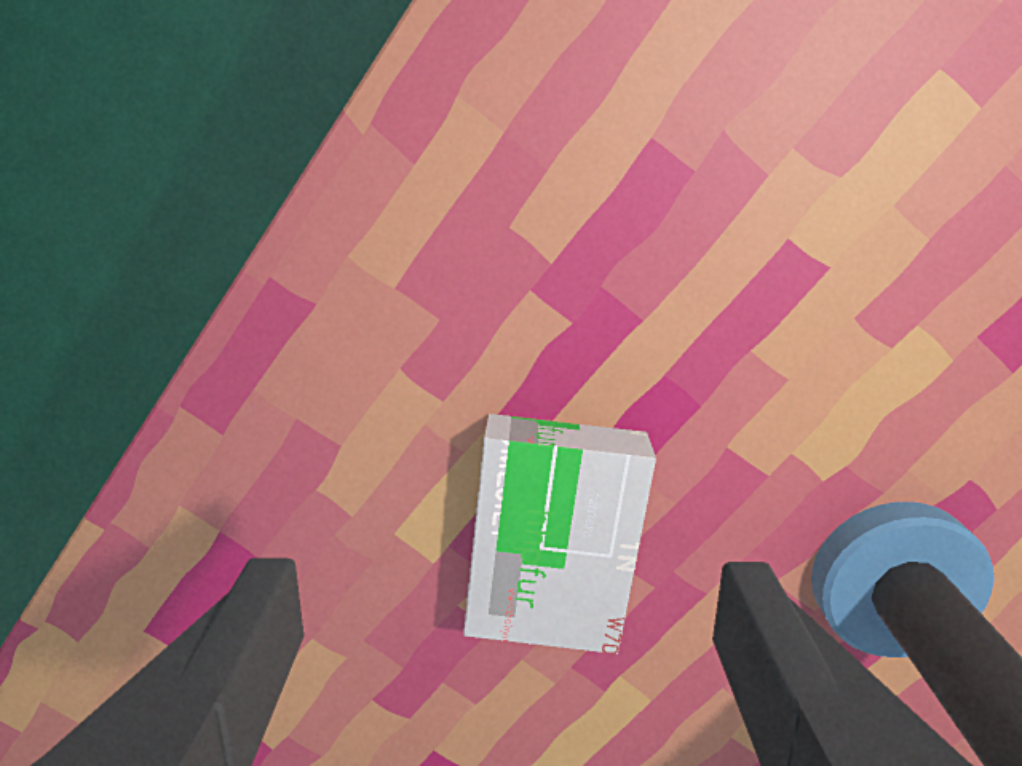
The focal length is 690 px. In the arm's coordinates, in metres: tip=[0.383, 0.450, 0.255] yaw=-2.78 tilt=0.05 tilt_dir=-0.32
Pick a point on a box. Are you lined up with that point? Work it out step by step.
Box: pixel (556, 532)
Spot straight below the gripper: (530, 290)
Gap right in the image ≈ 0.016 m
Gap up in the image ≈ -0.118 m
Image right, in the arm's axes = (cos(yaw), sin(yaw)) = (cos(-2.78), sin(-2.78)) = (-0.935, -0.354)
Image up, in the arm's axes = (-sin(yaw), cos(yaw)) = (0.354, -0.935)
Move = gap right · image right + gap up · image up = 0.016 · (-0.935, -0.354) + (-0.118) · (0.354, -0.935) = (-0.057, 0.105) m
Target = tip + move = (0.383, 0.450) + (-0.057, 0.105) = (0.326, 0.555) m
Distance to move = √((-0.057)² + 0.105²) = 0.119 m
Lined up (within 0.02 m)? 0.119 ≥ 0.02, so no
